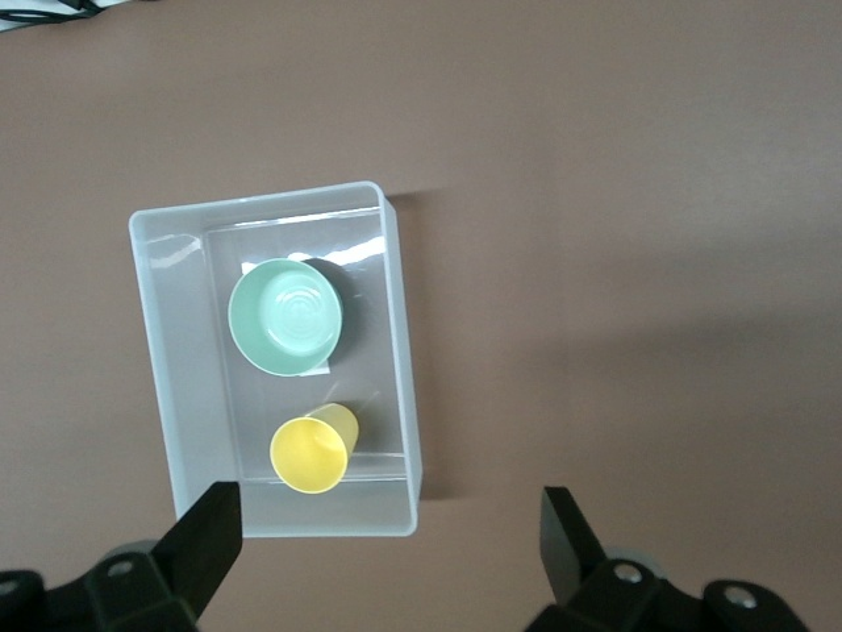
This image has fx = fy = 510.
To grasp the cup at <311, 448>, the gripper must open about 91 mm.
